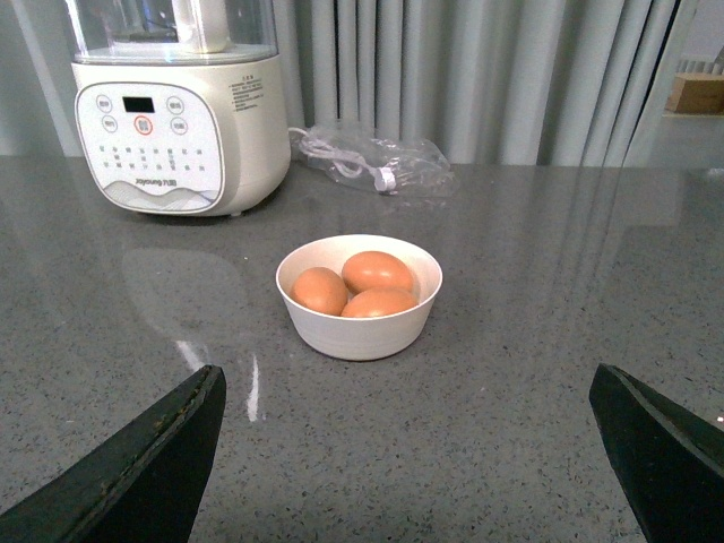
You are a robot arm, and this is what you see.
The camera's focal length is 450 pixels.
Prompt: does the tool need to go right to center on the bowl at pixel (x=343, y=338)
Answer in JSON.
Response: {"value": false}

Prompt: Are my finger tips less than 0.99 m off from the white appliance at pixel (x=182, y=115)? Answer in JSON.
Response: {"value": true}

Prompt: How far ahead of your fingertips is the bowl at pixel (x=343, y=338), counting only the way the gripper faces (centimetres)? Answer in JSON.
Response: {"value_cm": 15.7}

